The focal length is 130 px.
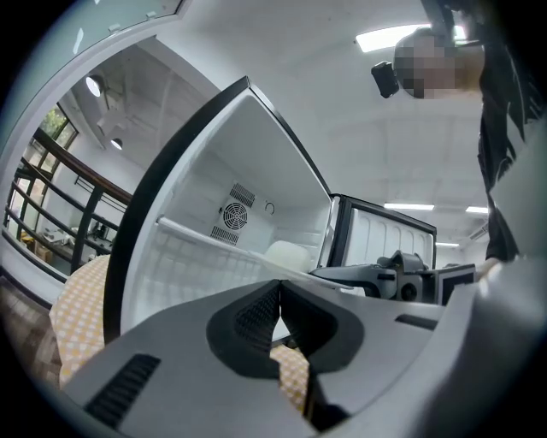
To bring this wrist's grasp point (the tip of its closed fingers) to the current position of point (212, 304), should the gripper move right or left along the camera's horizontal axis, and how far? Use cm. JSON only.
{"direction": "left", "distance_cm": 4.6}

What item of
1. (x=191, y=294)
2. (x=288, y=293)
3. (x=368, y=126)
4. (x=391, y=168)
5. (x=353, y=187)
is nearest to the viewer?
(x=288, y=293)

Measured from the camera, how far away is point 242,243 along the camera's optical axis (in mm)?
409

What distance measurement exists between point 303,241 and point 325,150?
290.1cm

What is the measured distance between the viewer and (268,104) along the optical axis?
0.634 feet

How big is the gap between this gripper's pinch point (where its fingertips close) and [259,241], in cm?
35.7

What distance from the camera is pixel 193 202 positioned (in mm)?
300

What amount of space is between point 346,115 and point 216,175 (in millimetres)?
2816

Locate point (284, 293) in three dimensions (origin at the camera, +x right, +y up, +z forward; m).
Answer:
(0.007, -0.061, 0.096)

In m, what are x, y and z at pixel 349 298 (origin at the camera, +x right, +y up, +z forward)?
(0.047, -0.051, 0.067)

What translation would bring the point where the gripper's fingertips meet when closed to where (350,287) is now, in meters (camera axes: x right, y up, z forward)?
(0.088, -0.033, 0.030)

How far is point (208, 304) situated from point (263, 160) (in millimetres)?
320

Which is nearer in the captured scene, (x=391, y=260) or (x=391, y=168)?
(x=391, y=260)

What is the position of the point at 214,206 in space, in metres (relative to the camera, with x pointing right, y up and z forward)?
(-0.171, 0.034, 0.342)

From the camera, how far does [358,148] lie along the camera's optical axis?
7.801 feet

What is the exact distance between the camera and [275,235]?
0.485 meters

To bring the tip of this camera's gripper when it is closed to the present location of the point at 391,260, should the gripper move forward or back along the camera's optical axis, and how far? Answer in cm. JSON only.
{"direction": "forward", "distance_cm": 3.5}

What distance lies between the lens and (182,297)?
24.6 cm

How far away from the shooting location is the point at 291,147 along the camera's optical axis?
0.843 ft

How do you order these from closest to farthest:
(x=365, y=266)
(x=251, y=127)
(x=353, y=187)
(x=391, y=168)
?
(x=365, y=266) → (x=251, y=127) → (x=391, y=168) → (x=353, y=187)

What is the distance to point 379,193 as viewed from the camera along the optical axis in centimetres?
321.4

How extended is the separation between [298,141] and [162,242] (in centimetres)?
39.5

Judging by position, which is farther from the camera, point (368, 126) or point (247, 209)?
point (368, 126)

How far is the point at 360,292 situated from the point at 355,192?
4.045 meters

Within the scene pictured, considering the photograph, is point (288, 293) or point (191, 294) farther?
point (191, 294)

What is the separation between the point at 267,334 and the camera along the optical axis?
83 mm

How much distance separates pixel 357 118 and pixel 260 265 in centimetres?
295.8
